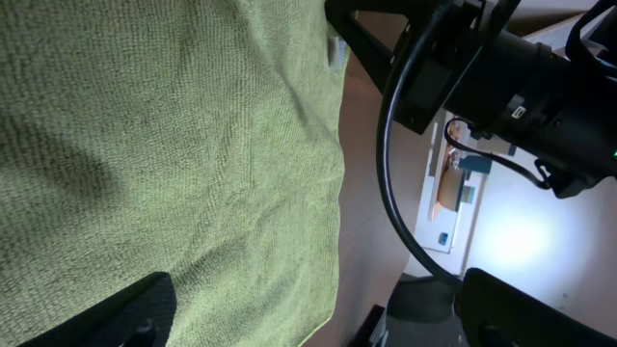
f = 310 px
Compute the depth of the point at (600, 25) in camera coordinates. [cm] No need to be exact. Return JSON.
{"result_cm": 16}
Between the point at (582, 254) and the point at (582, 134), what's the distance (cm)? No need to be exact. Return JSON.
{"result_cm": 378}
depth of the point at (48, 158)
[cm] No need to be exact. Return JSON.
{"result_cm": 10}
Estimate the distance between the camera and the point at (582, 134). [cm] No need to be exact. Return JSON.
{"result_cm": 17}
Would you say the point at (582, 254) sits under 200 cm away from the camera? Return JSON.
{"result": false}
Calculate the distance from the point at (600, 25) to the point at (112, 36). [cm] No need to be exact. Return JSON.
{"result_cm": 23}
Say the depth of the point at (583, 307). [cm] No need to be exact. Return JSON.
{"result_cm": 305}
